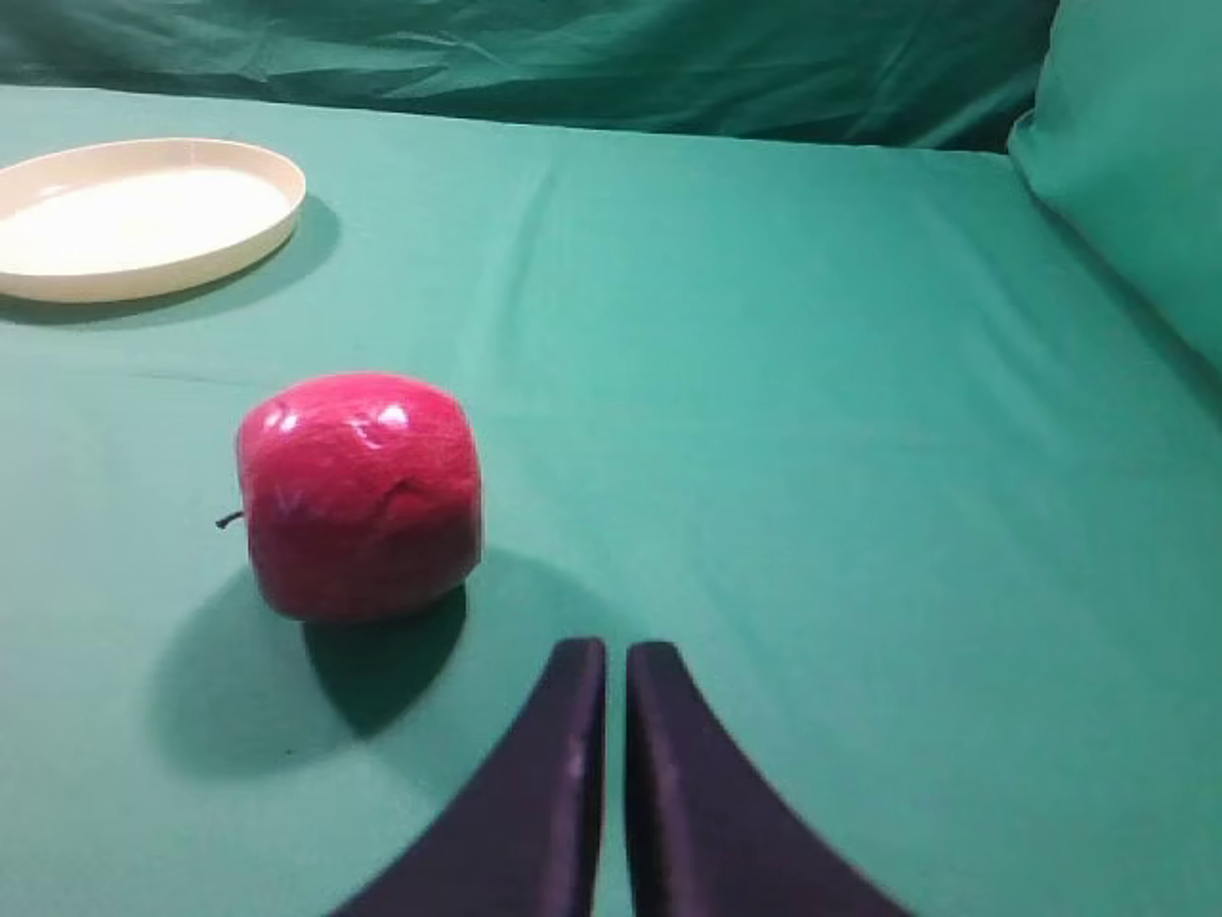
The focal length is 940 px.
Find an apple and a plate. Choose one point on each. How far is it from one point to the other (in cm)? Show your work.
Apple: at (359, 493), depth ≈ 25.9 cm
Plate: at (144, 214), depth ≈ 53.5 cm
Offset across the image ≈ 24.0 cm
Depth offset = 53.5 − 25.9 = 27.6 cm
Straight-line distance = √(offset across the image² + depth offset²) = √(24.0² + 27.6²) = 36.6 cm
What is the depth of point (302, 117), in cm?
67.8
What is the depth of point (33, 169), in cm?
55.0
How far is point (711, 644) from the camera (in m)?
0.299
